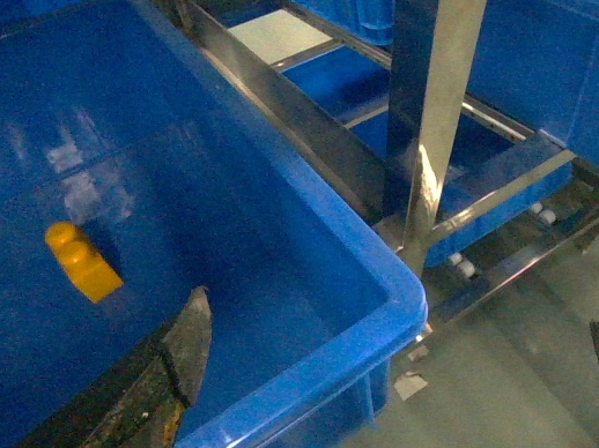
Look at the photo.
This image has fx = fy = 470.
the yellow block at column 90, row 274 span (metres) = 0.078
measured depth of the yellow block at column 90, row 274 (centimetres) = 41.3
